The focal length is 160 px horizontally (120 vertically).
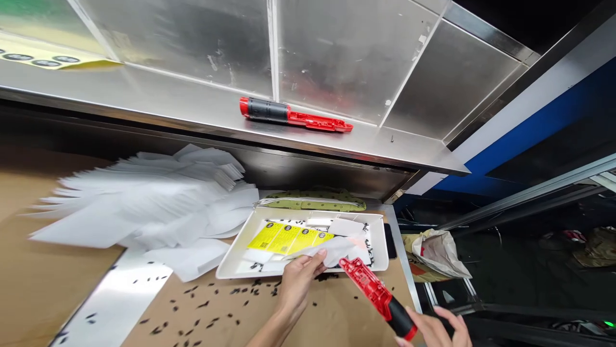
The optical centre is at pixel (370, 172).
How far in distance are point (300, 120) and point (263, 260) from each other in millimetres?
463

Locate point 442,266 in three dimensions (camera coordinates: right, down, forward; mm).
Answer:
(337, 588, 738)

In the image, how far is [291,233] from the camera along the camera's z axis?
1.473ft

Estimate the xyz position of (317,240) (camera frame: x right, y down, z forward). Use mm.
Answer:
(-154, 262, 457)

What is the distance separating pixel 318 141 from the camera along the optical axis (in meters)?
0.251

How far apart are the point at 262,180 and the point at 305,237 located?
0.290 metres

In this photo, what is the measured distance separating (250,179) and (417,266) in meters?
1.014

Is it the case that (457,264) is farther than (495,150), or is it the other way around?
(457,264)

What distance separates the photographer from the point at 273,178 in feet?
1.757

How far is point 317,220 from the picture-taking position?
496mm

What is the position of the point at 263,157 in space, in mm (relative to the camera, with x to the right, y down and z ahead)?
(-309, -55, 451)

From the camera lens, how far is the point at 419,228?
1.444 m

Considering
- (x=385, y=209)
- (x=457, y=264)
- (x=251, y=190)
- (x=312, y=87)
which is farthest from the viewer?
(x=457, y=264)

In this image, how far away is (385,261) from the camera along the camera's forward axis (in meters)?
0.426

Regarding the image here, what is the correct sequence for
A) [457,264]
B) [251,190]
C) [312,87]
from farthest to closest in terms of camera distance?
[457,264], [251,190], [312,87]

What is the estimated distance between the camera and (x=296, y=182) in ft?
1.866

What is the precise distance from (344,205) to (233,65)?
449 mm

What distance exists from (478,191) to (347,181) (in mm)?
717

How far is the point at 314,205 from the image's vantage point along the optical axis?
0.447m

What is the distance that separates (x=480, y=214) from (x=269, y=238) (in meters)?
0.920

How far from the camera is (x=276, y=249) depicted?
0.413 metres

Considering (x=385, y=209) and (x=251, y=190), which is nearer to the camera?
(x=251, y=190)
